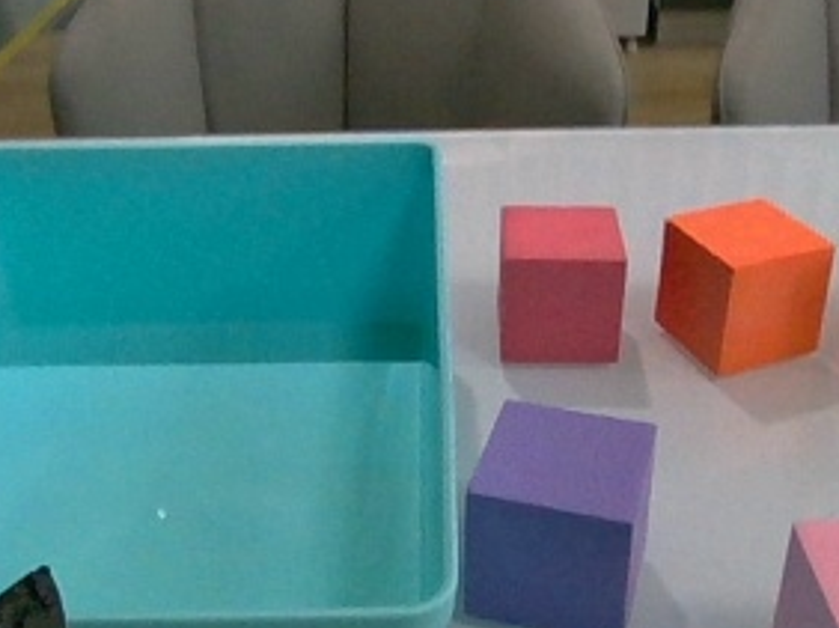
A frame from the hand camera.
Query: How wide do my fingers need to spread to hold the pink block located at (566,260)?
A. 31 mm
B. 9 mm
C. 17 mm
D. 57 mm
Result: D.
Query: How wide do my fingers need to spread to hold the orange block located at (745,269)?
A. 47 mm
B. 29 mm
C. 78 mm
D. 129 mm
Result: C.
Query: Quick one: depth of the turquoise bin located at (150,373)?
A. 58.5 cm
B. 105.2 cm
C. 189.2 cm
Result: A.
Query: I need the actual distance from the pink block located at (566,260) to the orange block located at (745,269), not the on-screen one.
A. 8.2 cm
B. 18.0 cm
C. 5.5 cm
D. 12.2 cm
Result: A.
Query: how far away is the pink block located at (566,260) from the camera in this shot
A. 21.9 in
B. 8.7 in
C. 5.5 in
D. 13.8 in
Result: A.
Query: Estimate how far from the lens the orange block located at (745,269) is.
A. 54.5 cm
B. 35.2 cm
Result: A.
